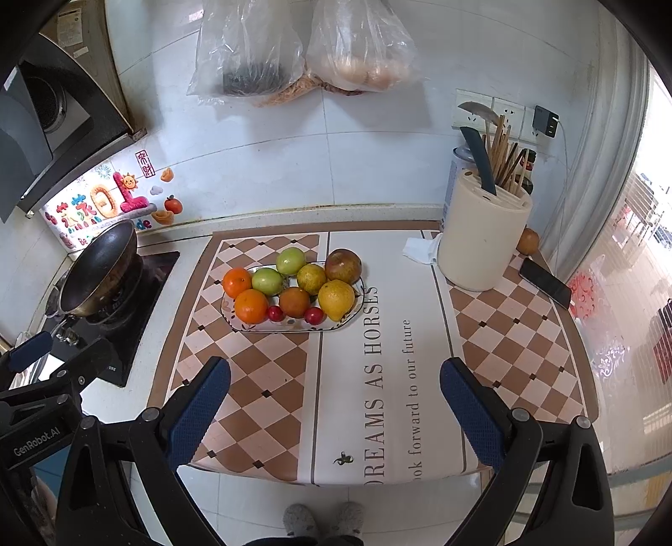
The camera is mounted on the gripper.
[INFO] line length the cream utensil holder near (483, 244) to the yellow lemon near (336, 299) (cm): 27.0
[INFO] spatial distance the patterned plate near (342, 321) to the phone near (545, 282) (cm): 47.8
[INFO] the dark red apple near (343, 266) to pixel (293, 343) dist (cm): 16.0
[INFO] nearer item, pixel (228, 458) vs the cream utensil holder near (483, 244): pixel (228, 458)
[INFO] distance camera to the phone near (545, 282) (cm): 45.3
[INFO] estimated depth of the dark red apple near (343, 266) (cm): 44.3
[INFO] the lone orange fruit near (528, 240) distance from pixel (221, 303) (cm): 70.6
